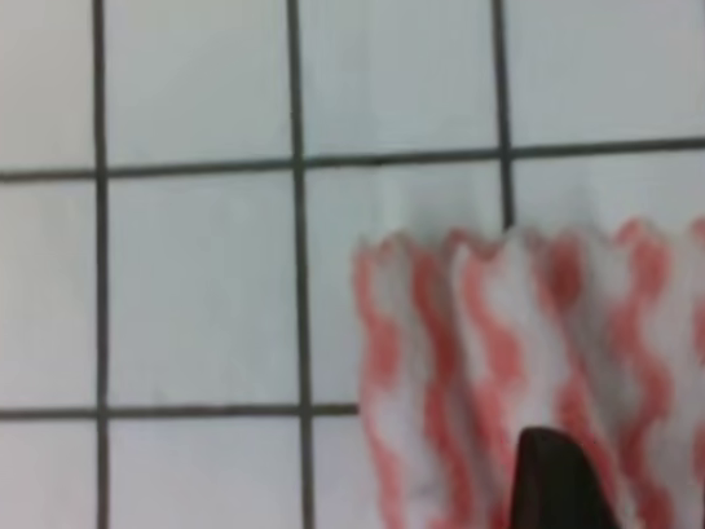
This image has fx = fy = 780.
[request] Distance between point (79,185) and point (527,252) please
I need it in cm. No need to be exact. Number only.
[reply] 9
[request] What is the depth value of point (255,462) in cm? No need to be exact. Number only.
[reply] 16
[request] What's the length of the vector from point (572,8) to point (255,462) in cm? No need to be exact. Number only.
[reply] 11
